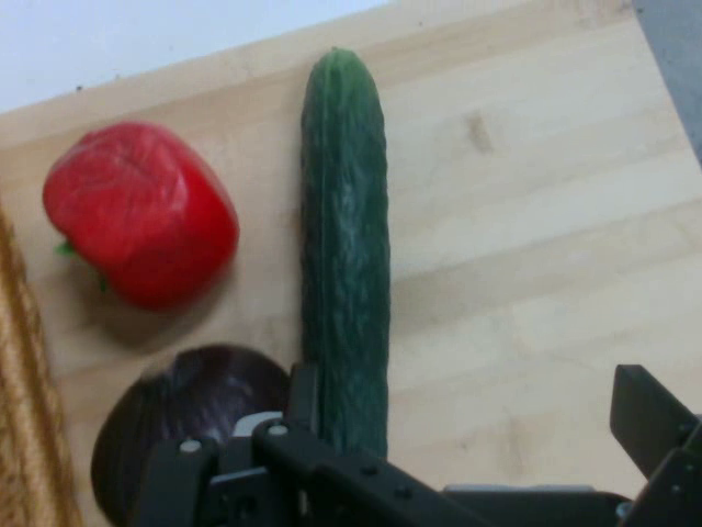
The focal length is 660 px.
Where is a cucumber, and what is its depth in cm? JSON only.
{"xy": [344, 251], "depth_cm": 27.5}
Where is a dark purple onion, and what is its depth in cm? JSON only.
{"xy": [192, 423], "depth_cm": 23.2}
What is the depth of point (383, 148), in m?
0.299
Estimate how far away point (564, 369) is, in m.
0.299
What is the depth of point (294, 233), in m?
0.322
